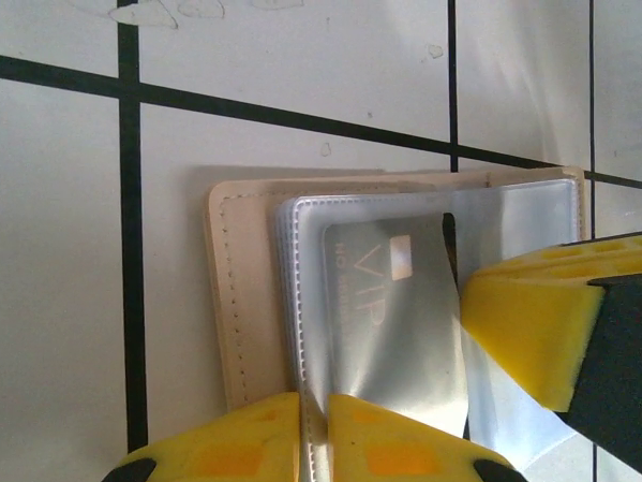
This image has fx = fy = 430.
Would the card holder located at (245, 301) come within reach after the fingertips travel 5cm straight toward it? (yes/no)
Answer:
Yes.
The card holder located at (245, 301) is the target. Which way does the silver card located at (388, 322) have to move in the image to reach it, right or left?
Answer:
Left.
